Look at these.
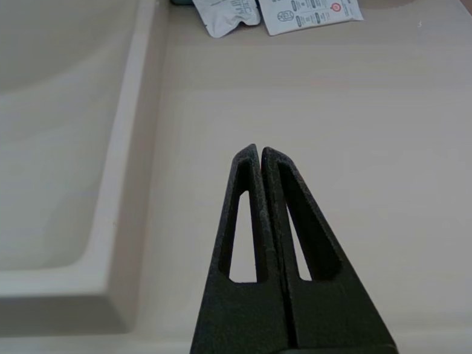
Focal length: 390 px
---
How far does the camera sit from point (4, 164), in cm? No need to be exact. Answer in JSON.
{"result_cm": 39}
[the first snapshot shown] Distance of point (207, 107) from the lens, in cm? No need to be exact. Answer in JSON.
{"result_cm": 37}
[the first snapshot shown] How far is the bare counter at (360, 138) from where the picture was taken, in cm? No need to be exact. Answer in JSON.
{"result_cm": 35}
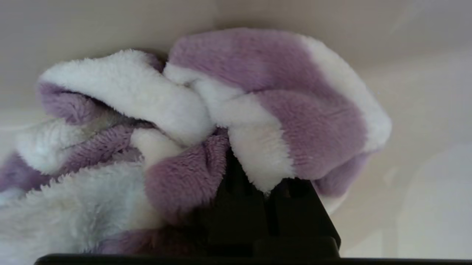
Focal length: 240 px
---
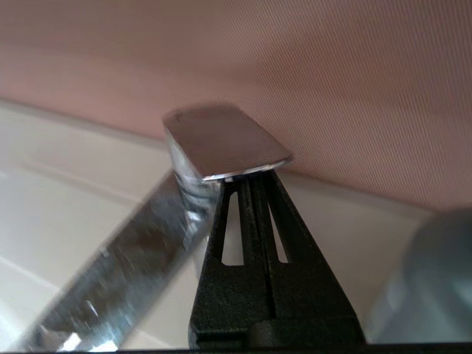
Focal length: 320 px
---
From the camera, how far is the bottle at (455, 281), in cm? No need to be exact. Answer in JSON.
{"result_cm": 13}
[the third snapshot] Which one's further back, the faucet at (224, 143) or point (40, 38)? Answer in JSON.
{"result": "point (40, 38)"}
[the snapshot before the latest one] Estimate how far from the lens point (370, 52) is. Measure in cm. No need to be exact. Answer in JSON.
{"result_cm": 15}
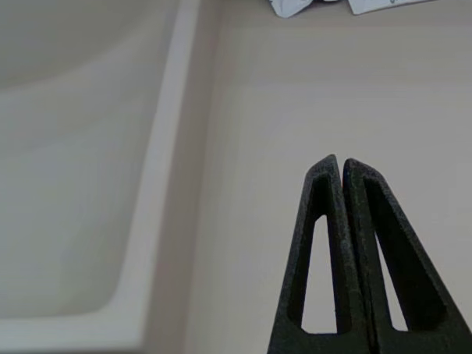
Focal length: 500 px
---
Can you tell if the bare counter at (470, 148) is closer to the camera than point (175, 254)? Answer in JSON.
{"result": false}
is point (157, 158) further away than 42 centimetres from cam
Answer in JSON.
{"result": false}
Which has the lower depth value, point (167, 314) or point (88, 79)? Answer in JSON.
{"result": "point (167, 314)"}
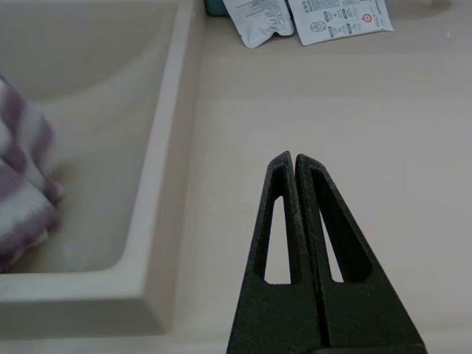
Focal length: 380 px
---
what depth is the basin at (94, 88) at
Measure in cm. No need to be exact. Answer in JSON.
{"result_cm": 46}
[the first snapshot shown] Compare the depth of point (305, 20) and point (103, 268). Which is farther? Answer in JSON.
{"result": "point (305, 20)"}
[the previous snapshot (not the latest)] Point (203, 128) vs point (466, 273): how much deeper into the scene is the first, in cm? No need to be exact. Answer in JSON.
{"result_cm": 9}
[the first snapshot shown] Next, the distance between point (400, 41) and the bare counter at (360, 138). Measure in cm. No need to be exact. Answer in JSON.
{"result_cm": 17}
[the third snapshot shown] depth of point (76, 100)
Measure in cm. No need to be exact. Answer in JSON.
{"result_cm": 31}
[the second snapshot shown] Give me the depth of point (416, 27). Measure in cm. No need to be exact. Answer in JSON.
{"result_cm": 14}
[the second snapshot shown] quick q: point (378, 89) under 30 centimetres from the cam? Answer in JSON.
{"result": true}
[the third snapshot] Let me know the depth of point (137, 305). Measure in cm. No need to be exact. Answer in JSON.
{"result_cm": 14}
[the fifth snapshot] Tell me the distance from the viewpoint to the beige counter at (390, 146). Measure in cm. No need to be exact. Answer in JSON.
{"result_cm": 33}
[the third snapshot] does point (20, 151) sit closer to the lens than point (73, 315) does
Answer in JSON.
{"result": false}
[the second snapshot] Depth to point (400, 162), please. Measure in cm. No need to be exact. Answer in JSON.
{"result_cm": 16}
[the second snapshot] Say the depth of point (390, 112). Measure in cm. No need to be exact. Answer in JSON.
{"result_cm": 15}
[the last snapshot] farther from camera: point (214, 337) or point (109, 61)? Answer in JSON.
{"result": "point (109, 61)"}
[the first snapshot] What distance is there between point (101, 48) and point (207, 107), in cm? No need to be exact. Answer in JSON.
{"result_cm": 15}
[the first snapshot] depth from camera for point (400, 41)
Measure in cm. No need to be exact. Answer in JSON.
{"result_cm": 43}
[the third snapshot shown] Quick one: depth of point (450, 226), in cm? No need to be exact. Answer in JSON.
{"result_cm": 14}
